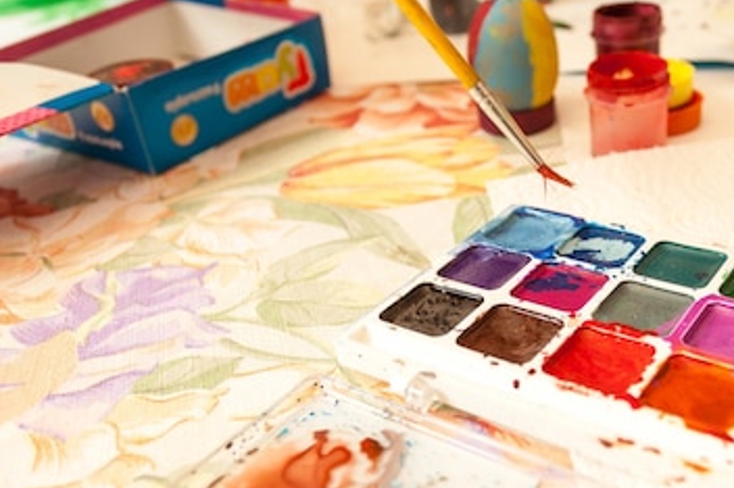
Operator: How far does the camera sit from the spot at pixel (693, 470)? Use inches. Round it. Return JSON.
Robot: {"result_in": 12}
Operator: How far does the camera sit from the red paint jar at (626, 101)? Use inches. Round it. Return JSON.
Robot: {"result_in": 18}
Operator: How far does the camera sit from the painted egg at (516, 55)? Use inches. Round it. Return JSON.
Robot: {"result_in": 18}
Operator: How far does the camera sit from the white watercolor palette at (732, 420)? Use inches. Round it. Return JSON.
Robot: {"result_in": 12}
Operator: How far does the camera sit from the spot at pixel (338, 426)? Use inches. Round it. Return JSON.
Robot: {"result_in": 13}
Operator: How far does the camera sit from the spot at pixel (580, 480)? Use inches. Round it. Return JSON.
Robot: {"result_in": 12}
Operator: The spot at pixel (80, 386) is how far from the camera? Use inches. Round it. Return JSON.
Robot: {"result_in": 14}
